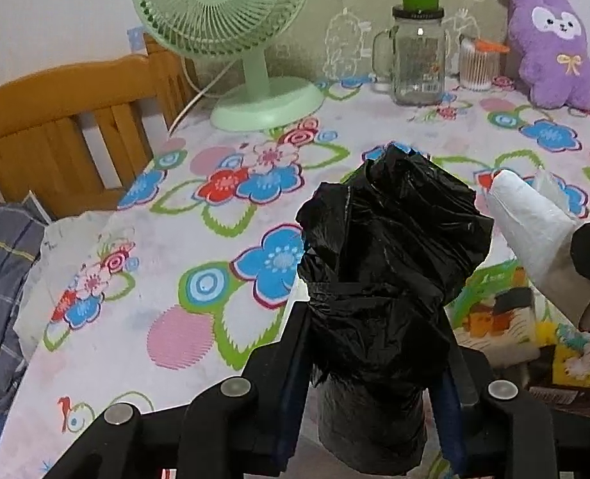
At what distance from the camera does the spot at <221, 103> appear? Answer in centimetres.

approx. 56.4 centimetres

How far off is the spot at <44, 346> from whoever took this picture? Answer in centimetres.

approx. 28.9 centimetres

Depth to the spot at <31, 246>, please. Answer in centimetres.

approx. 72.6 centimetres

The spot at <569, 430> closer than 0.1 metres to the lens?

yep

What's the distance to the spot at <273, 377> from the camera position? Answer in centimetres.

approx. 8.6 centimetres

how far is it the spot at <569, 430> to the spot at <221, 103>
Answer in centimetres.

approx. 58.5 centimetres

